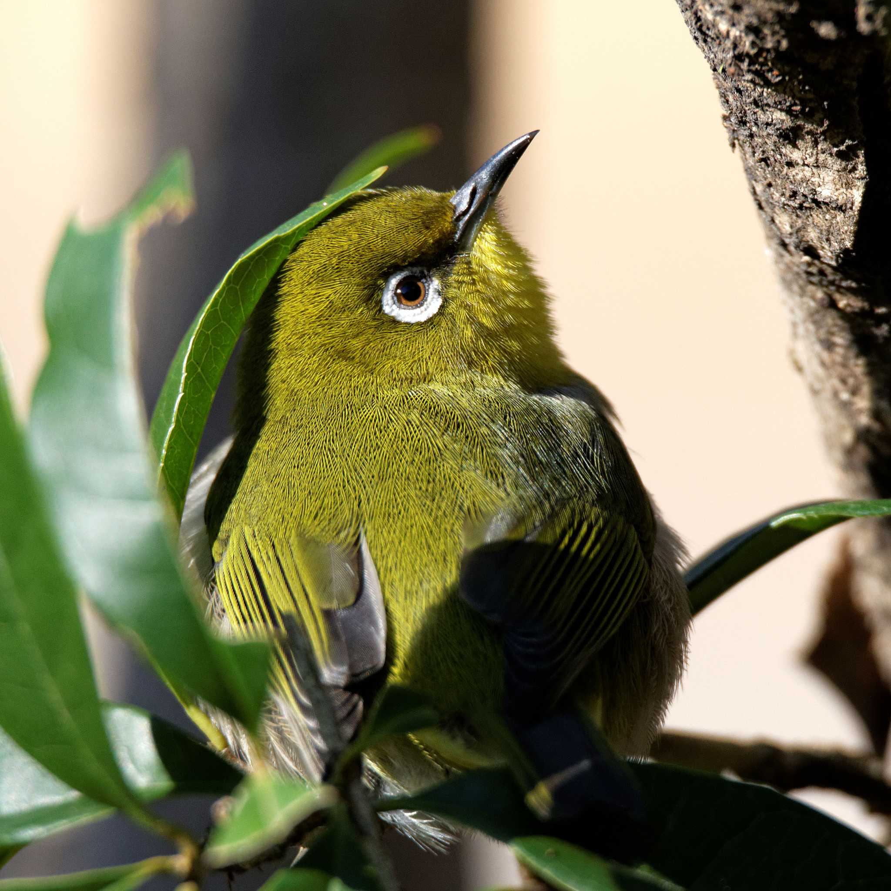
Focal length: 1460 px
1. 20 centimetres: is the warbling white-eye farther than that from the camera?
no
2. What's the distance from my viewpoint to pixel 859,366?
~14 centimetres
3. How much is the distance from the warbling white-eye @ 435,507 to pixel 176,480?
~2 centimetres
